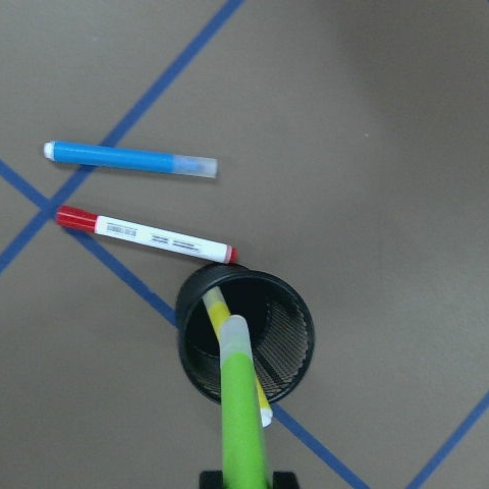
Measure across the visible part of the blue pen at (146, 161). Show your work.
Real size: about 13.3 cm
Edge pixels: (44, 150), (216, 169)
Size in pixels = sqrt((216 - 44)^2 + (169 - 150)^2) = 173 px
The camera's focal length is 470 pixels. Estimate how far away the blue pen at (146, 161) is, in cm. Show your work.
Depth = focal length * real size / size in pixels = 470 * 13.3 / 173 = 36.1 cm
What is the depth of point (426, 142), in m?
0.41
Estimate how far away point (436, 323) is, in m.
0.42
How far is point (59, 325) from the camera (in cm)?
37.8
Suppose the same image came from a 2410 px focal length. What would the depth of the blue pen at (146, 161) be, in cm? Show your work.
Depth = focal length * real size / size in pixels = 2410 * 13.3 / 173 = 185.3 cm
